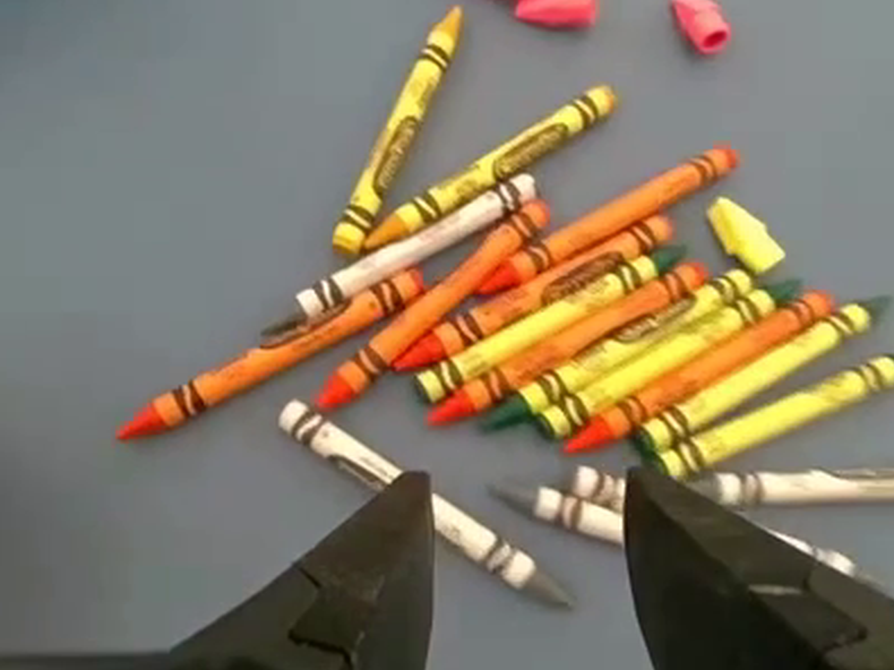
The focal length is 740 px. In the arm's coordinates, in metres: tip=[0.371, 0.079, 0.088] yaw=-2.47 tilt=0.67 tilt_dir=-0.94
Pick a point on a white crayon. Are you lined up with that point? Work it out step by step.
White crayon: pixel (465, 533)
Spot straight below the gripper: (491, 563)
Error right in the picture ~ -0.007 m
Error up in the picture ~ 0.008 m
Picture right, in the arm's axes = (cos(yaw), sin(yaw)) = (cos(-2.47), sin(-2.47)) = (-0.783, -0.622)
Picture up, in the arm's axes = (-sin(yaw), cos(yaw)) = (0.622, -0.783)
Move = error right * picture right + error up * picture up = -0.007 * (-0.783, -0.622) + 0.008 * (0.622, -0.783) = (0.010, -0.002) m
New position = tip + move = (0.371, 0.079) + (0.010, -0.002) = (0.381, 0.077) m
Distance to move = sqrt(0.010**2 + (-0.002)**2) = 0.010 m
Lined up (within 0.02 m)? 0.010 < 0.02, so yes
